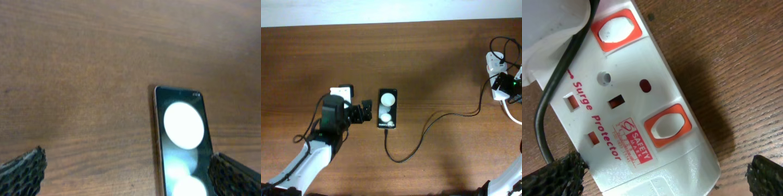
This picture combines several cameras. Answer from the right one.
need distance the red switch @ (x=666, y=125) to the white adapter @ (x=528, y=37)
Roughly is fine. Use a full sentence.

The vector from the red switch @ (x=666, y=125) to the white adapter @ (x=528, y=37) has a length of 3 in.

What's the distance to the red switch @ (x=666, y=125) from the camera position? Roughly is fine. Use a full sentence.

The red switch @ (x=666, y=125) lies at roughly 4 in from the camera.

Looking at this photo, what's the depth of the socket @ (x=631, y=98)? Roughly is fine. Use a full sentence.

From the lens, the socket @ (x=631, y=98) is about 3 in away.

